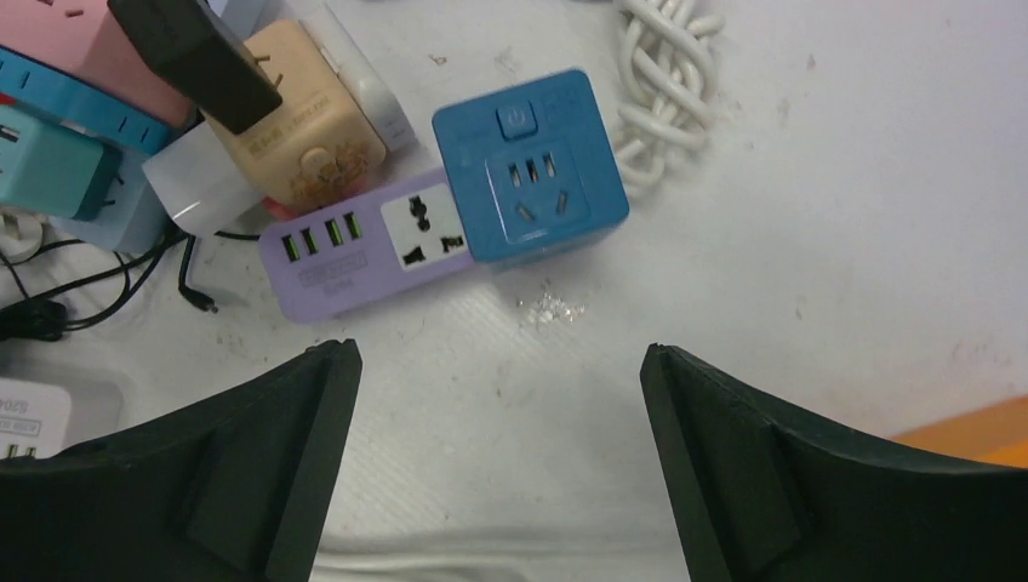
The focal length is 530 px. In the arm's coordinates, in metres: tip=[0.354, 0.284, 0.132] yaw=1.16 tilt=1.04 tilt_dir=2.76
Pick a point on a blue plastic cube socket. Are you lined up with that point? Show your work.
Blue plastic cube socket: at (530, 164)
Where the gripper would land, going straight down: (517, 365)
Offset right in the picture ≈ 0.009 m
Offset up in the picture ≈ 0.069 m
Picture right, in the arm's axes = (cos(yaw), sin(yaw)) = (cos(1.16), sin(1.16)) = (0.399, 0.917)
Picture up, in the arm's axes = (-sin(yaw), cos(yaw)) = (-0.917, 0.399)
Move = offset right × picture right + offset up × picture up = 0.009 × (0.399, 0.917) + 0.069 × (-0.917, 0.399) = (-0.060, 0.036) m
Target = tip + move = (0.354, 0.284) + (-0.060, 0.036) = (0.294, 0.320) m
Length of the move = √((-0.060)² + 0.036²) = 0.070 m
Lined up (within 0.02 m)? 0.070 ≥ 0.02, so no
